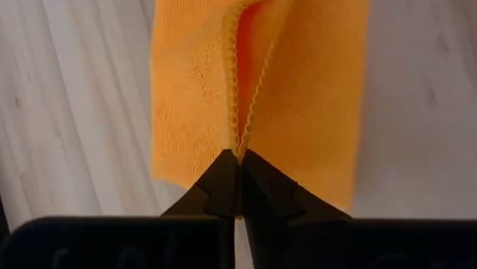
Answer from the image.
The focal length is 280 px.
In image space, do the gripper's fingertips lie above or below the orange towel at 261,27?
below
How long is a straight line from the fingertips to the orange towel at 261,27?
2.8 in
